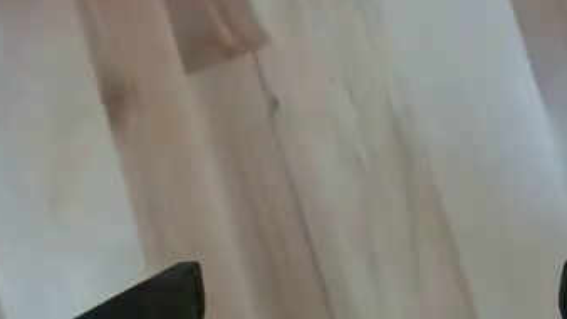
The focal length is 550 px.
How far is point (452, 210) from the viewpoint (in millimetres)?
198

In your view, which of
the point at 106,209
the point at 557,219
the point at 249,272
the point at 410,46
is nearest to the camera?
the point at 557,219

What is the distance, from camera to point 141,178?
0.813ft

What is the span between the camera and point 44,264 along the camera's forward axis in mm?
266

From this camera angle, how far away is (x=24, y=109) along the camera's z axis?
27.3cm

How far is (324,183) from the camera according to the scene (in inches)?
8.53

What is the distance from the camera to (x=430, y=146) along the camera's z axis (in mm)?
202

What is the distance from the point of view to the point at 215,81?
0.775 ft

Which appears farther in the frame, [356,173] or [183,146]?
[183,146]

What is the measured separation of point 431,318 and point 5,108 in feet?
0.732

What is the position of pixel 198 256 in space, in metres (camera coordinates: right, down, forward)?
(-0.036, 0.042, 0.236)

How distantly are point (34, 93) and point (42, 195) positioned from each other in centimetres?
4.9

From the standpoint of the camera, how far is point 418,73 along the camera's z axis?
205 mm

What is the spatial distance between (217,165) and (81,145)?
0.071 meters

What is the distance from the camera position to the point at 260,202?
0.743ft

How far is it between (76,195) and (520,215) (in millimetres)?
195

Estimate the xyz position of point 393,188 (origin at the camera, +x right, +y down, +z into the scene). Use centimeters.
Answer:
(4.3, 1.1, 20.6)

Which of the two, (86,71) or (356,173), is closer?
(356,173)

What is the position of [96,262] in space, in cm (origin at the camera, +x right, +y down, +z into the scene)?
(-8.5, 4.8, 25.5)

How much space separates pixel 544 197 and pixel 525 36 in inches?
2.30

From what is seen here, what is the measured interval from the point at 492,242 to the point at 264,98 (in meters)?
0.107

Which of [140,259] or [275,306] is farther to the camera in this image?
[140,259]

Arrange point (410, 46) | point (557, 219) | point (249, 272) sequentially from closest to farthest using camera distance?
1. point (557, 219)
2. point (410, 46)
3. point (249, 272)
